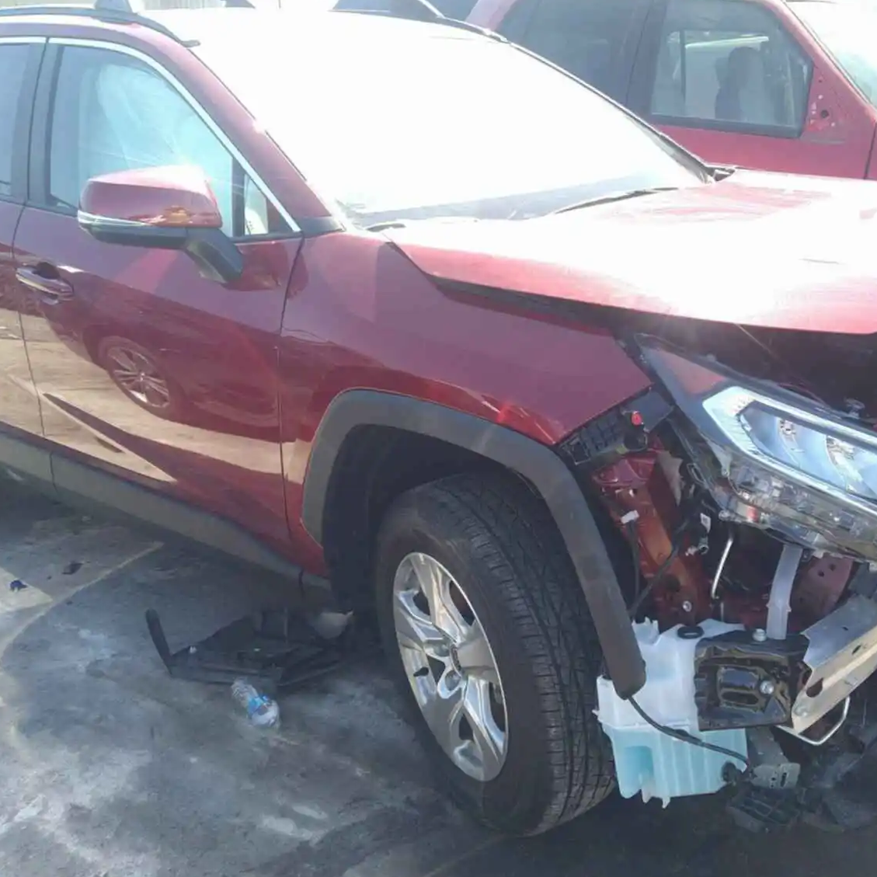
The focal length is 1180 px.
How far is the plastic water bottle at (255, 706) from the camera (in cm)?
332.2
